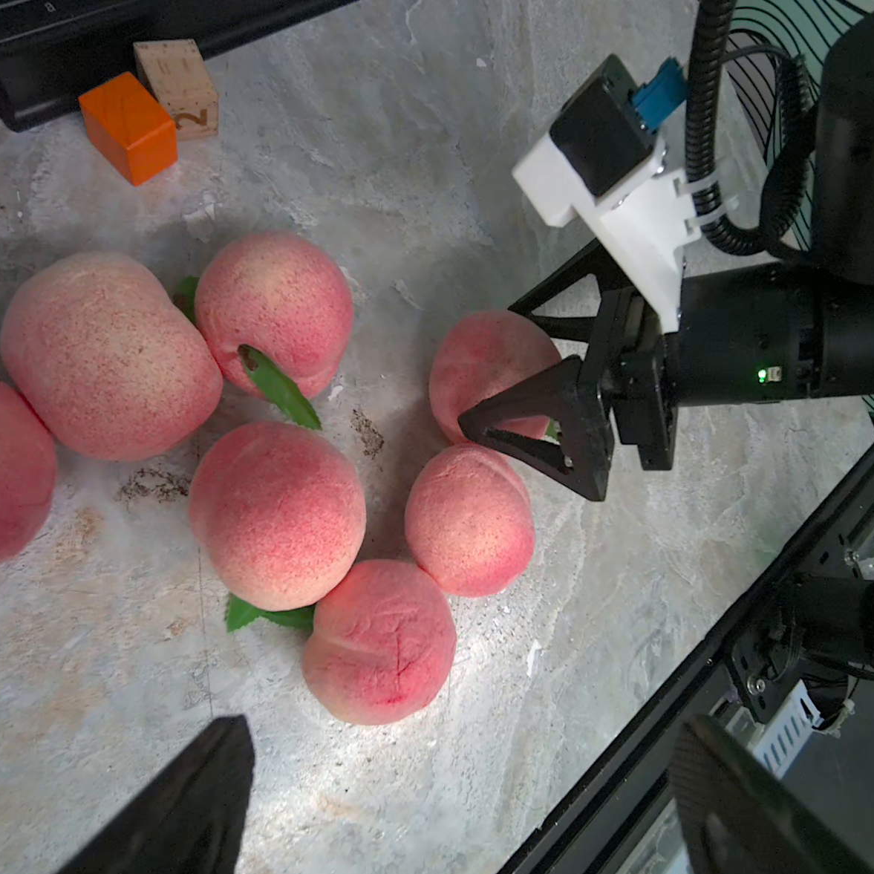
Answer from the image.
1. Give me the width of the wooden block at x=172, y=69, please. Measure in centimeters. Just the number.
3.0
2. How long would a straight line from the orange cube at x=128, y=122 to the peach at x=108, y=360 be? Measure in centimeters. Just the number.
13.1
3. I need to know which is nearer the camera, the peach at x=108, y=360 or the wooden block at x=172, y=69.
peach
